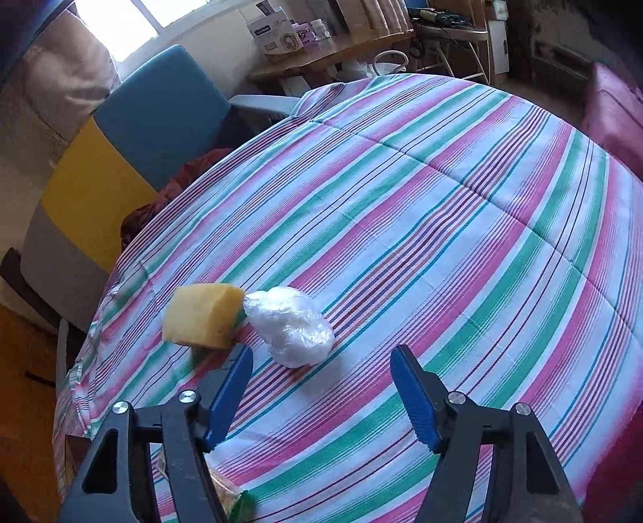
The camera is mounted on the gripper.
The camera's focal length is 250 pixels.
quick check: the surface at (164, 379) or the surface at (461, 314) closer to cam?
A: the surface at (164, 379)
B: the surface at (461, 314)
B
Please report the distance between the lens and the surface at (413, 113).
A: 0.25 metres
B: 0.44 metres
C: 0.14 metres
A
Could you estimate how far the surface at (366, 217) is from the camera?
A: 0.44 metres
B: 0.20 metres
B
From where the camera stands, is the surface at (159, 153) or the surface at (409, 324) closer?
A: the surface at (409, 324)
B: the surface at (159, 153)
A
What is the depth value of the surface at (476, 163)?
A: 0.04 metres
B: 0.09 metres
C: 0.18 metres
C
